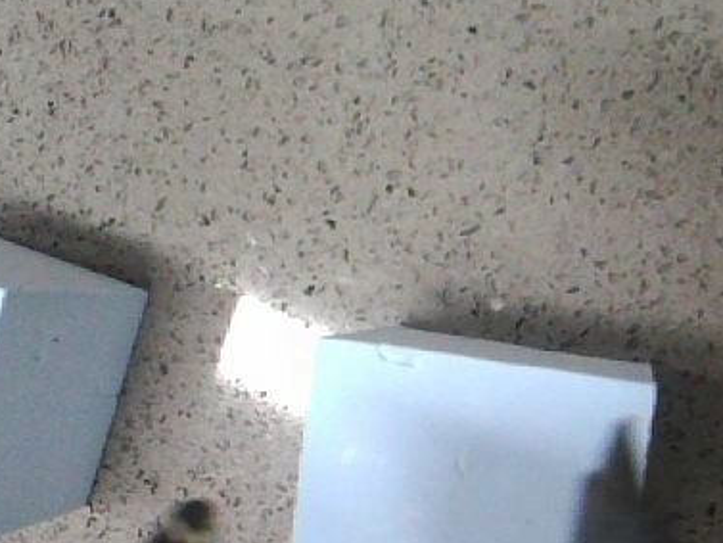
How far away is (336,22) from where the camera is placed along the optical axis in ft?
0.77

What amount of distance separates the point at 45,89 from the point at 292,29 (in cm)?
7.1

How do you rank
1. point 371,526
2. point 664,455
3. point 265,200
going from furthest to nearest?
point 265,200 > point 664,455 > point 371,526

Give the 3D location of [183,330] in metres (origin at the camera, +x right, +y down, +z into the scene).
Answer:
(-0.046, 0.015, 0.244)

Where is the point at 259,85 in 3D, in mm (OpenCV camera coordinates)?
(-26, -47, 241)

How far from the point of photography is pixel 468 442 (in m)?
0.16

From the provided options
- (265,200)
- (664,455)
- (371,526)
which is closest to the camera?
(371,526)

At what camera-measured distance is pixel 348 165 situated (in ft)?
0.77

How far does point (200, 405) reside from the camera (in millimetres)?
242

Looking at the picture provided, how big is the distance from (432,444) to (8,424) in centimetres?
9.7

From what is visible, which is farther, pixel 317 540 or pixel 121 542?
pixel 121 542

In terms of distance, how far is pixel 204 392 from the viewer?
0.24 m

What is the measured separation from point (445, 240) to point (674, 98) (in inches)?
2.38

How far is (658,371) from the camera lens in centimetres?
21.1

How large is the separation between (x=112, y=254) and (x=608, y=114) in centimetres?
13.0

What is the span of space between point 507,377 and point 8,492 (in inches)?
4.72

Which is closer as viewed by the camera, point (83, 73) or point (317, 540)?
point (317, 540)

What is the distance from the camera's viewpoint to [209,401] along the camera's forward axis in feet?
0.79

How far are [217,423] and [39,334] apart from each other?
0.175ft

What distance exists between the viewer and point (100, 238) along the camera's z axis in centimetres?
25.1

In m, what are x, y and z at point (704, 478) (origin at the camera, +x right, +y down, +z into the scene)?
(0.076, 0.046, 0.208)

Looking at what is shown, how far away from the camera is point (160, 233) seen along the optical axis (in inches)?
9.71

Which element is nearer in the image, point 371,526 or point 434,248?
point 371,526
